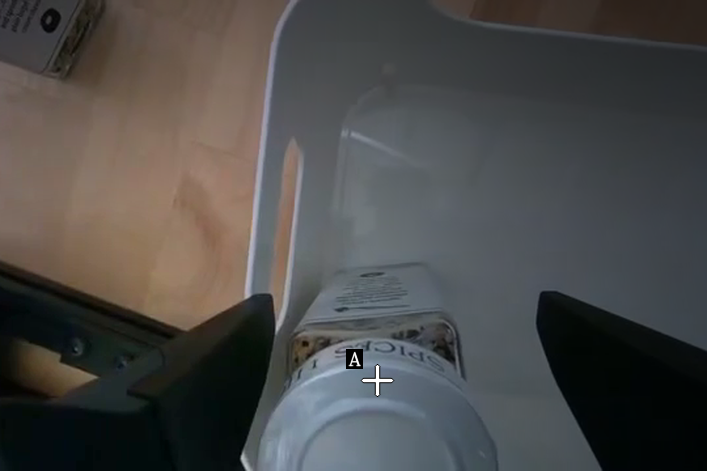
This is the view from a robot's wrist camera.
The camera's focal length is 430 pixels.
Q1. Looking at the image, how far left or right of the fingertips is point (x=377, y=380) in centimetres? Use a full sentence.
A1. To be in line with point (x=377, y=380), the fingertips should slide 0.7 centimeters left.

